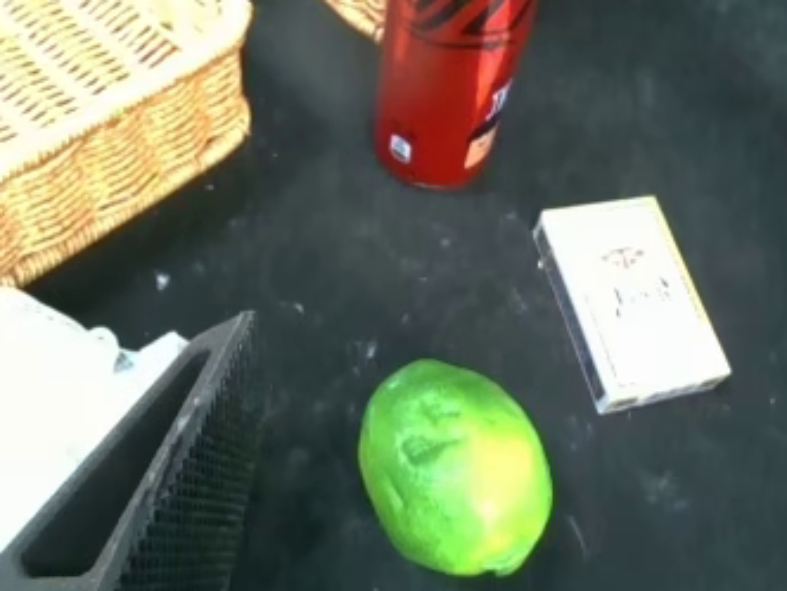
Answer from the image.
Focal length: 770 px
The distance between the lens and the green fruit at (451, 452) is 0.255 metres.
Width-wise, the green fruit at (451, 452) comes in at 0.071 metres.
